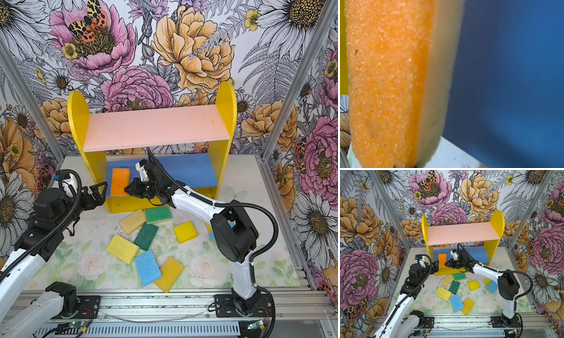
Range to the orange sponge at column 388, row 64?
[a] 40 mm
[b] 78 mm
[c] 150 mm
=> b
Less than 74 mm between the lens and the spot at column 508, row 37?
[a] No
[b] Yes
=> a
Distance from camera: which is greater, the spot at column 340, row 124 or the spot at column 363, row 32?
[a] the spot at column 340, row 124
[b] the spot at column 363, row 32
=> a
